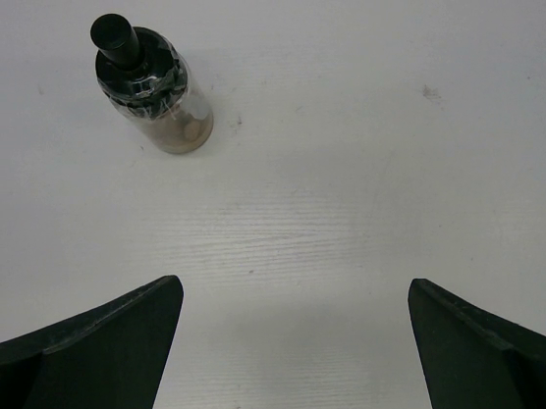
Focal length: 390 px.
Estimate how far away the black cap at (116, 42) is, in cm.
23.4
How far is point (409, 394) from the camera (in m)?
0.353
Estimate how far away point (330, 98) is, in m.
0.378
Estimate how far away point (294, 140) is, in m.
0.372
